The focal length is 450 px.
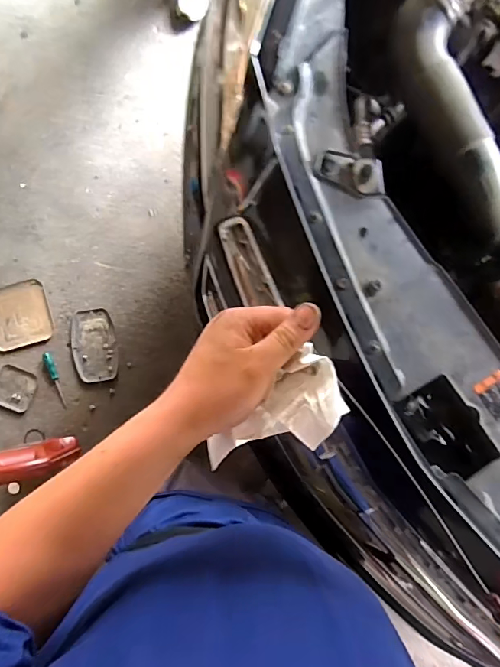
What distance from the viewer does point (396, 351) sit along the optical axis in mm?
618

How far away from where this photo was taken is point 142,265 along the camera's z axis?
1562 mm

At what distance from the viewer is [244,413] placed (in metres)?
0.341

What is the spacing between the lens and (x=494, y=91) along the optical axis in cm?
80.2

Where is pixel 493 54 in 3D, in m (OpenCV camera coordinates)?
(0.412, -0.464, 0.830)

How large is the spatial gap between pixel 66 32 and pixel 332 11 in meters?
1.401

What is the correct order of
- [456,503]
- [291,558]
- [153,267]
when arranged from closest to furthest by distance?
[291,558], [456,503], [153,267]

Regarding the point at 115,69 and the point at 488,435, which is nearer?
the point at 488,435

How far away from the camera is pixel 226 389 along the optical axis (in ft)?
1.061

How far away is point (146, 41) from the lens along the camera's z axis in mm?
1686

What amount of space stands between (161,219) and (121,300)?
0.309 metres

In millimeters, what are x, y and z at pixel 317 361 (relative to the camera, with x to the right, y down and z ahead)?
(52, 25, 351)

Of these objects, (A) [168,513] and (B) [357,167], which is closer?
(A) [168,513]

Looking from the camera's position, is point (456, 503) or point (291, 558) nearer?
point (291, 558)

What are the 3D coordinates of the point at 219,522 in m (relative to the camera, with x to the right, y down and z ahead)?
(-0.040, 0.246, 0.548)

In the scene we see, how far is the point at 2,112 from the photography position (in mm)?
1625

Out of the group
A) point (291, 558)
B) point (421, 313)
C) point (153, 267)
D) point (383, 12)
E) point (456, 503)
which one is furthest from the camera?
point (153, 267)

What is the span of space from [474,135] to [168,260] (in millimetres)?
1086

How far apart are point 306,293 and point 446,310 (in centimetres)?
20.9

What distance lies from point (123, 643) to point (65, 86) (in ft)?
5.973

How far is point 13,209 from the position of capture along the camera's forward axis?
5.172 ft

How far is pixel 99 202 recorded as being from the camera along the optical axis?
1.597m

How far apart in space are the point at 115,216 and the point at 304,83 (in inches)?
42.53
